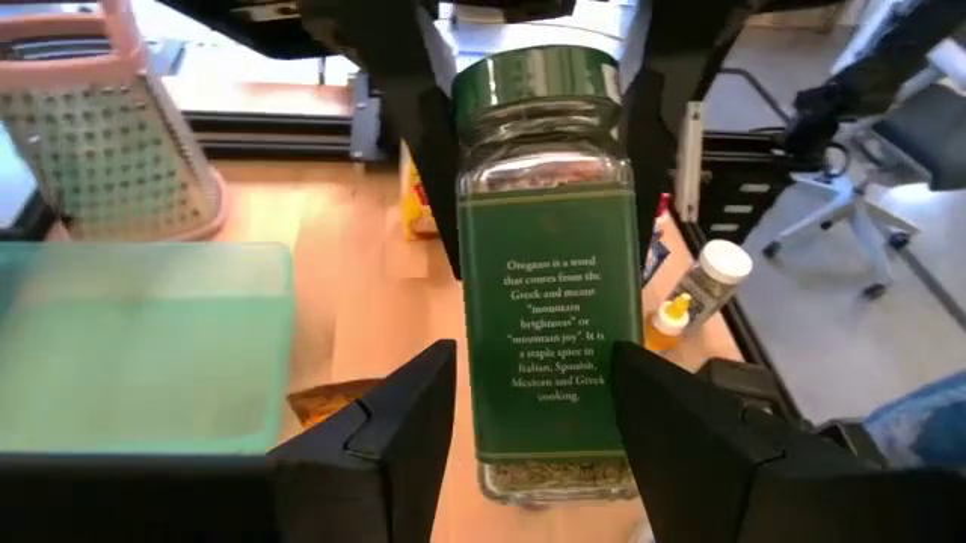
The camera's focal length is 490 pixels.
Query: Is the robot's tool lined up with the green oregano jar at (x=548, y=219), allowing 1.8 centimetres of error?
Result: no
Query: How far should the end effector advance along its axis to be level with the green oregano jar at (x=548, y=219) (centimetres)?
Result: Around 1.5 centimetres forward.
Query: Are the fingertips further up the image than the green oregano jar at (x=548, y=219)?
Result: No.
